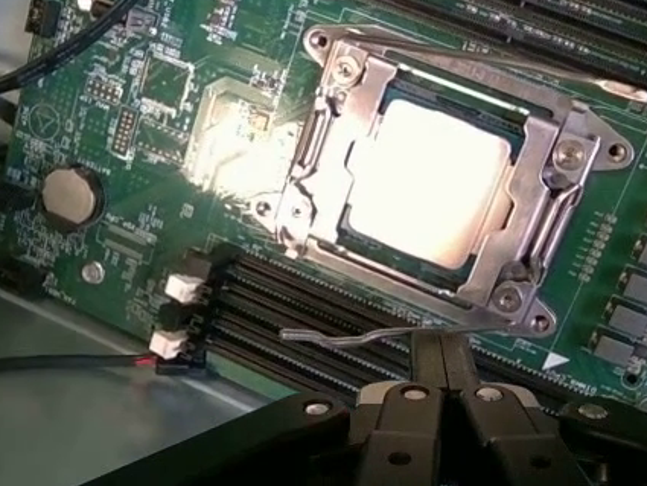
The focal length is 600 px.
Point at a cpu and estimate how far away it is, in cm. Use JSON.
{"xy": [431, 185], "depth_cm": 17.5}
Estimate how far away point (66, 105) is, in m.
0.203
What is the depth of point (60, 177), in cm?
20.1
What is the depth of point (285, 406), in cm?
10.3
